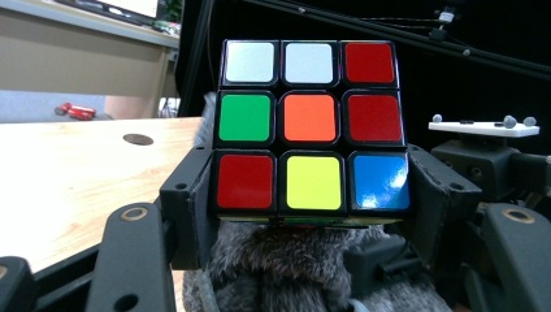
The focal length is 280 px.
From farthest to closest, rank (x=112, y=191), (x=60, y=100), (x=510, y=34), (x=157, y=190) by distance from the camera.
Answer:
(x=60, y=100) → (x=510, y=34) → (x=157, y=190) → (x=112, y=191)

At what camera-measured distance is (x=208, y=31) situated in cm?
136.9

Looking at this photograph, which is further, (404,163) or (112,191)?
(112,191)

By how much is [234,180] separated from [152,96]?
6.438ft

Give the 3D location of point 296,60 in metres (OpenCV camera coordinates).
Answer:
(0.008, -0.033, 0.098)

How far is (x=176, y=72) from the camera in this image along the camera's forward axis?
5.092ft

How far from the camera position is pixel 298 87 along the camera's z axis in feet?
0.314

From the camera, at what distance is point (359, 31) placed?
3.710ft

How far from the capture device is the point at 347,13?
1.182 metres

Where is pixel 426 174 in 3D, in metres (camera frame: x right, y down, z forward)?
(0.044, 0.006, 0.080)

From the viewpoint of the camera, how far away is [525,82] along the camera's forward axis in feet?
3.076

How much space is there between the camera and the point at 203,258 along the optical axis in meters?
0.080

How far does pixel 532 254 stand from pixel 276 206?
0.190 feet

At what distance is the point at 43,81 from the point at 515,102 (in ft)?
6.533

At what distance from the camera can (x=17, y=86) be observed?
1.280 metres

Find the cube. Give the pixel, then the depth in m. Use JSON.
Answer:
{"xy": [311, 128], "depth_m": 0.091}

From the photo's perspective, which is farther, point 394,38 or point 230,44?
point 394,38

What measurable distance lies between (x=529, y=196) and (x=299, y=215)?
16.6 centimetres
